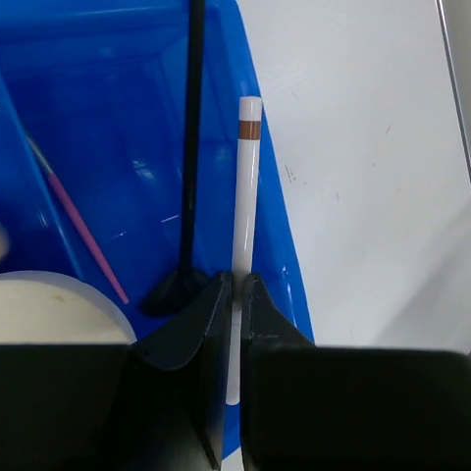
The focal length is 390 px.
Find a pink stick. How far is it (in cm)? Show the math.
Location: (85, 231)
Edge pixels: (27, 136), (126, 303)
Size in pixels = √((126 - 27)² + (303 - 136)²) = 194 px
Physical size ≈ 10.1 cm
Distance = focal length · physical size / size in pixels = 390 · 10.1 / 194 = 20.3 cm
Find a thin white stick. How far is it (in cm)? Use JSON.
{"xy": [248, 177], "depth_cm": 12.3}
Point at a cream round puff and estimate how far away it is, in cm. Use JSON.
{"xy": [26, 309], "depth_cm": 14.2}
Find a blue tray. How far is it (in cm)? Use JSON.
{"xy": [277, 245], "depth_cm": 18.3}
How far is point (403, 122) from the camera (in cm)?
35.6
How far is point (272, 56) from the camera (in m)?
0.27
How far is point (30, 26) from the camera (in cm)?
12.1
